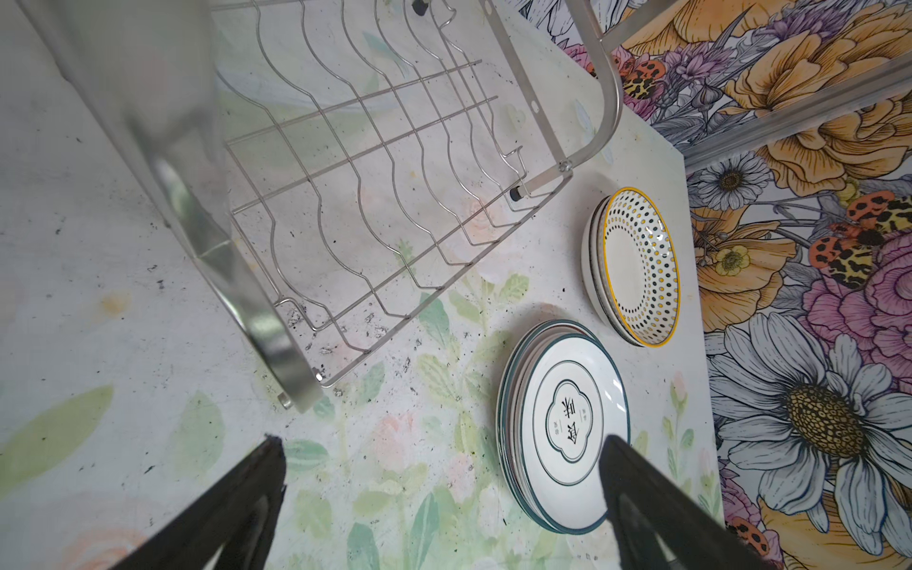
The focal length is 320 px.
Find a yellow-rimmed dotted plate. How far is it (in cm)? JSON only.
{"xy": [638, 250], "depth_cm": 48.9}
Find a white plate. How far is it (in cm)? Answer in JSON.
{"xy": [571, 505], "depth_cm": 32.1}
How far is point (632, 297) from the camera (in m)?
0.465
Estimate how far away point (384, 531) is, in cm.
25.2
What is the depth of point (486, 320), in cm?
34.4
